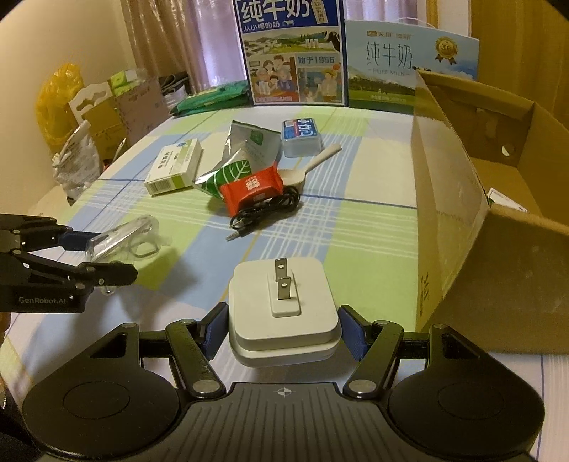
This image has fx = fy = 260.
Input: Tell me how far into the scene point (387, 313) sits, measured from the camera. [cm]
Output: I'd say 19.8 centimetres.
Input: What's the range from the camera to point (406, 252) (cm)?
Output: The camera is 23.8 centimetres from point (406, 252).
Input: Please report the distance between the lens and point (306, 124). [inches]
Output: Its depth is about 15.1 inches.
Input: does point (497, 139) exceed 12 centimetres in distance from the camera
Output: Yes.
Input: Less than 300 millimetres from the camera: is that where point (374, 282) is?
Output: Yes.
